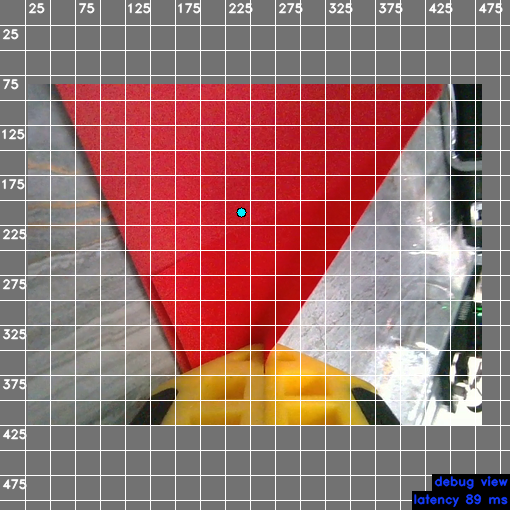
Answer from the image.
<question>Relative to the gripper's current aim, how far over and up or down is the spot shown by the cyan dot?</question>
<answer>Adjust 0.007 m to the left and 0.045 m up.</answer>
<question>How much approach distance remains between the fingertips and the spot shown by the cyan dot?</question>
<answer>Estimated 0.019 m.</answer>
